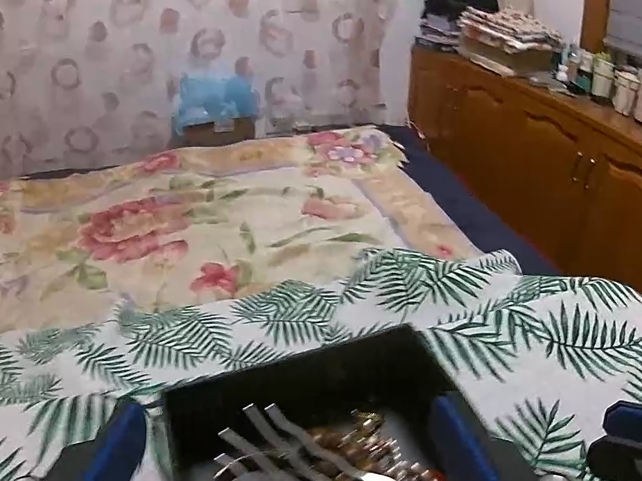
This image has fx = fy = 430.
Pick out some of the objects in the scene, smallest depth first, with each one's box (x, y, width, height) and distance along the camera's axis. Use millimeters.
- wooden cabinet: [504, 98, 90, 170]; 1227 mm
- cardboard box: [459, 37, 95, 39]; 1357 mm
- wooden cabinet: [447, 69, 73, 153]; 1549 mm
- cardboard box: [172, 116, 84, 31]; 1681 mm
- blue plastic bag: [173, 75, 86, 60]; 1729 mm
- wooden cabinet: [408, 49, 54, 114]; 1814 mm

